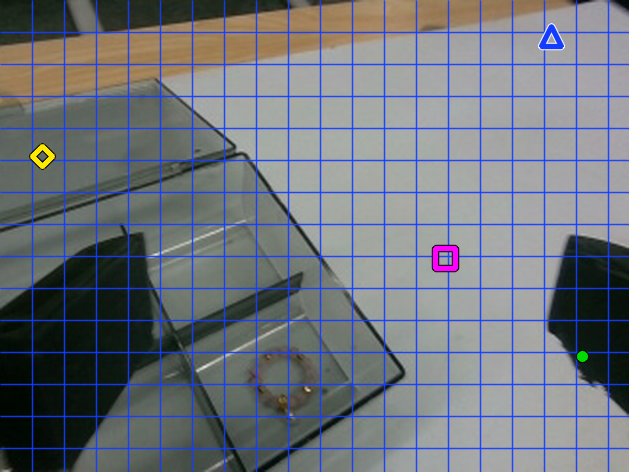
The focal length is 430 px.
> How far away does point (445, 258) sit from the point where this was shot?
24.4cm
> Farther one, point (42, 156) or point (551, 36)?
Point (551, 36)
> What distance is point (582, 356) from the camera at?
7.9cm
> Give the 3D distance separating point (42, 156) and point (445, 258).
23.4cm
